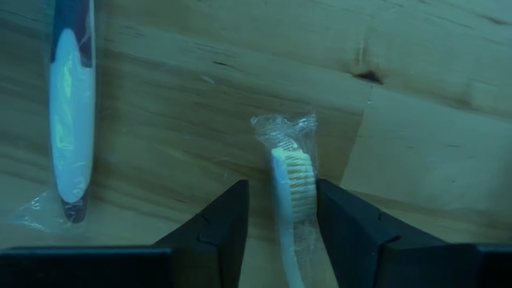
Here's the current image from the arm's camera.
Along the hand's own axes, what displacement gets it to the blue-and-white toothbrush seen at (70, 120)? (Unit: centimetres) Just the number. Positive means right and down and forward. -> -7.9, -3.1, -0.7
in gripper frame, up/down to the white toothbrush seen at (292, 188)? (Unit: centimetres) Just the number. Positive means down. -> -0.4
